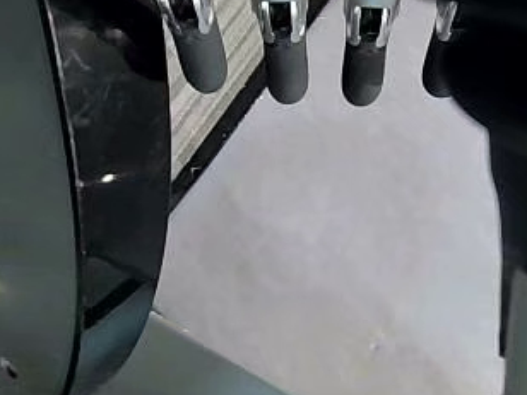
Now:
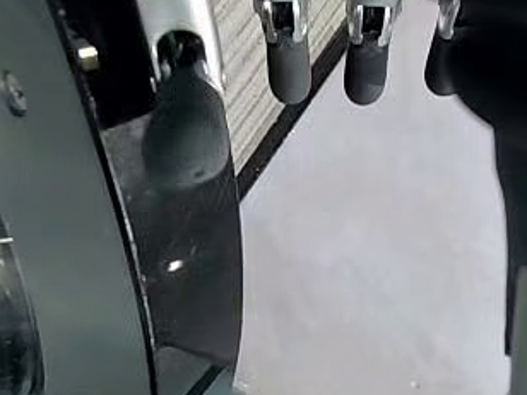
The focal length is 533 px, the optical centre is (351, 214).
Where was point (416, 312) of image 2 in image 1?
[377, 277]
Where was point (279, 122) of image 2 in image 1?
[248, 87]
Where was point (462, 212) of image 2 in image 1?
[425, 181]
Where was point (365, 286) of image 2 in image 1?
[328, 252]
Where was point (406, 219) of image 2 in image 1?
[370, 187]
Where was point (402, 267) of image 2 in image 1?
[365, 234]
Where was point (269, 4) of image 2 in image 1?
on the gripper
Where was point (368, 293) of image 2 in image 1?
[331, 259]
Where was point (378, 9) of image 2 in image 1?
on the gripper
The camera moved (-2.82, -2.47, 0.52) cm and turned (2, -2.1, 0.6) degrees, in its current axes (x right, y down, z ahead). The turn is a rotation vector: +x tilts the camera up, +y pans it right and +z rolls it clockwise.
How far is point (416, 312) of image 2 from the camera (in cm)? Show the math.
Match in image 1: (377, 277)
Lens distortion: small
Without the rotation = (377, 277) rotated by (-2, 2.1, -0.6) degrees = (398, 296)
Disparity in x = 398 - 416 = -18 px
Pixels from centre = 398 - 351 = 47 px
Depth = (focal length * move right - pixels from centre * move ahead) / disparity = (533 * (-2.82) - 47 * 0.52) / (-18) = (-1503.06 - 24.44) / (-18) = -1527.5 / (-18) = 84.9 cm
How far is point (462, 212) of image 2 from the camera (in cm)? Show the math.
Match in image 1: (425, 181)
Lens distortion: small
Without the rotation = (425, 181) rotated by (-2, 2.1, -0.6) degrees = (445, 199)
Disparity in x = 445 - 462 = -17 px
Pixels from centre = 445 - 351 = 94 px
Depth = (focal length * move right - pixels from centre * move ahead) / disparity = (533 * (-2.82) - 94 * 0.52) / (-17) = (-1503.06 - 48.88) / (-17) = -1551.94 / (-17) = 91.3 cm
